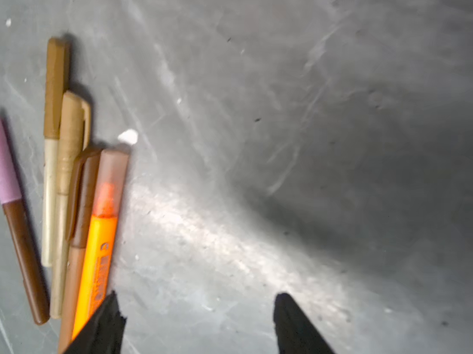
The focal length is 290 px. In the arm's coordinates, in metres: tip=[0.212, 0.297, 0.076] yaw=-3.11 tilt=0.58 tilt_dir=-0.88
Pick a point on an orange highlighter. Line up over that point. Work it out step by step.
Orange highlighter: pixel (98, 251)
Spot straight below the gripper: (236, 242)
Gap right in the picture ≈ -0.079 m
Gap up in the picture ≈ -0.010 m
Picture right, in the arm's axes = (cos(yaw), sin(yaw)) = (cos(-3.11), sin(-3.11)) = (-1.000, -0.032)
Picture up, in the arm's axes = (-sin(yaw), cos(yaw)) = (0.032, -1.000)
Move = gap right × picture right + gap up × picture up = -0.079 × (-1.000, -0.032) + (-0.010) × (0.032, -1.000) = (0.079, 0.013) m
Goal = tip + move = (0.212, 0.297) + (0.079, 0.013) = (0.291, 0.310) m
Distance to move = √(0.079² + 0.013²) = 0.080 m
Lined up before the move (within 0.02 m)? 0.080 ≥ 0.02, so no
